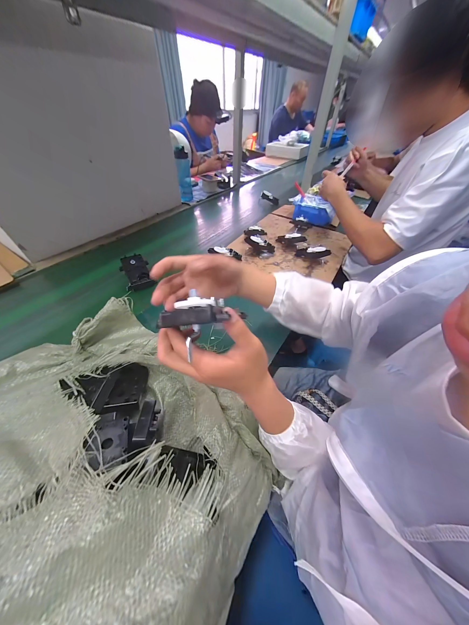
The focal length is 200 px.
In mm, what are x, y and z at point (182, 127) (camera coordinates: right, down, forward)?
(-401, -1414, 1534)

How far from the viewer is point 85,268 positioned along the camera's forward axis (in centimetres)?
65.9

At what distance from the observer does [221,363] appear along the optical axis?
22.2 centimetres

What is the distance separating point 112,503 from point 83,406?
0.468ft

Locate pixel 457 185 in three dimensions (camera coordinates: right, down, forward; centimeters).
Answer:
(57.0, -32.3, 51.1)

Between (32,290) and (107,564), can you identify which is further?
(32,290)

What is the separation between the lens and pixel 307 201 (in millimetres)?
939

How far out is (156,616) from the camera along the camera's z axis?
15.8cm

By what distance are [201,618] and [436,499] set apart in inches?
8.98

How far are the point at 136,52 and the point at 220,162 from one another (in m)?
1.067

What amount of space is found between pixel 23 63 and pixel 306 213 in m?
1.060

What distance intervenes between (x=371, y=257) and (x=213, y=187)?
3.160 ft

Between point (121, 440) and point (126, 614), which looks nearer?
point (126, 614)

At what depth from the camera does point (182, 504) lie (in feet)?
0.680

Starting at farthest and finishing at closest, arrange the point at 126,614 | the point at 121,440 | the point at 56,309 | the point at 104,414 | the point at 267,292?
the point at 56,309
the point at 267,292
the point at 104,414
the point at 121,440
the point at 126,614

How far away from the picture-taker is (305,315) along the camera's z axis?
0.408 meters

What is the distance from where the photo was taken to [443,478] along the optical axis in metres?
0.145

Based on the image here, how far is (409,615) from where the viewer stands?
0.400 ft

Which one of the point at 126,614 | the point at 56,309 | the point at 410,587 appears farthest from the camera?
the point at 56,309

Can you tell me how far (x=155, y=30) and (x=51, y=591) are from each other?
125.1cm

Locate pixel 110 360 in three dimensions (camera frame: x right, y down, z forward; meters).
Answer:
(-0.211, 0.081, 0.342)

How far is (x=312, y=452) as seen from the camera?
289 mm

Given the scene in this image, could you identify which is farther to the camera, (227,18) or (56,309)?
(227,18)
